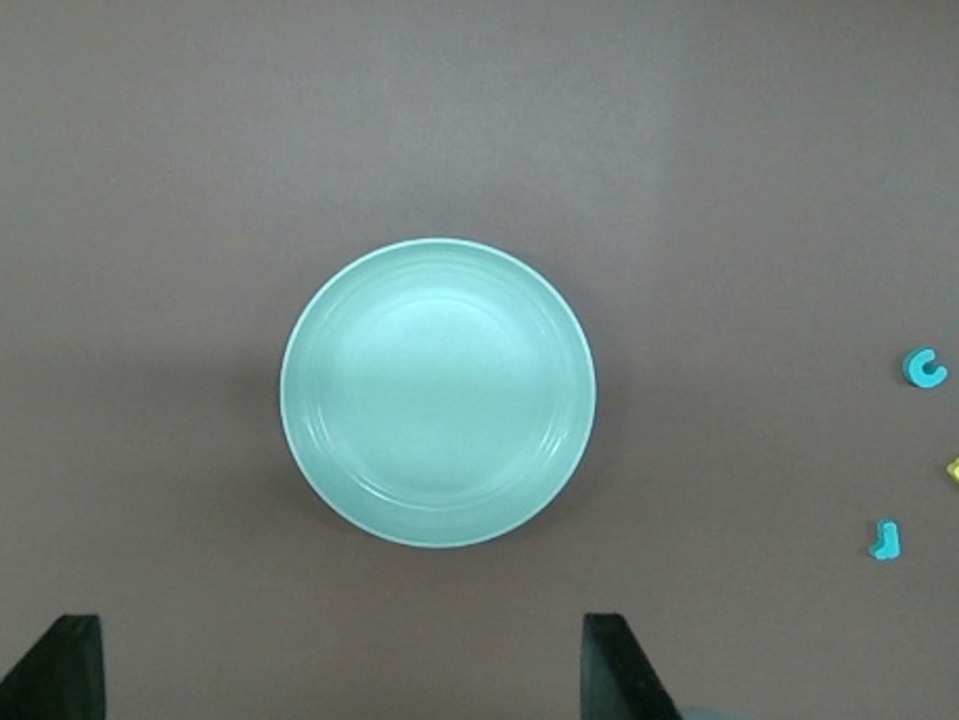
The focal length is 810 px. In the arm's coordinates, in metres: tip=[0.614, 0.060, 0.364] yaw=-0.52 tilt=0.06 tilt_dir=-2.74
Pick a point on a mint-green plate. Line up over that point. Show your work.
Mint-green plate: at (438, 367)
Where the gripper would land: (399, 346)
Gap right in the picture ≈ 0.025 m
Gap up in the picture ≈ -0.015 m
Picture right, in the arm's axes = (cos(yaw), sin(yaw)) = (cos(-0.52), sin(-0.52)) = (0.868, -0.497)
Picture up, in the arm's axes = (-sin(yaw), cos(yaw)) = (0.497, 0.868)
Move = gap right * picture right + gap up * picture up = 0.025 * (0.868, -0.497) + (-0.015) * (0.497, 0.868) = (0.014, -0.025) m
Goal = tip + move = (0.614, 0.060) + (0.014, -0.025) = (0.628, 0.035) m
Length of the move = sqrt(0.014^2 + (-0.025)^2) = 0.029 m
Lined up before the move (within 0.02 m)? 0.029 >= 0.02, so no
